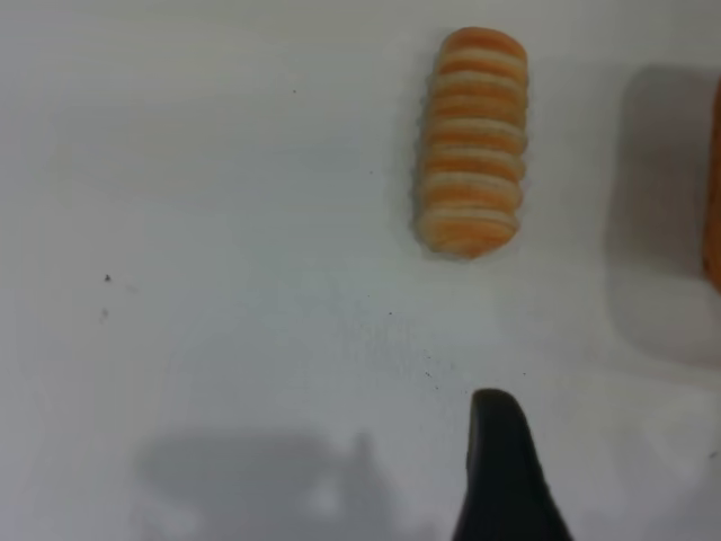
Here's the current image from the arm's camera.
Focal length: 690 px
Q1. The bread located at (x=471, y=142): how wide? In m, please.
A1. 0.064 m

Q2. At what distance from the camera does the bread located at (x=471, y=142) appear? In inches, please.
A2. 16.0 in

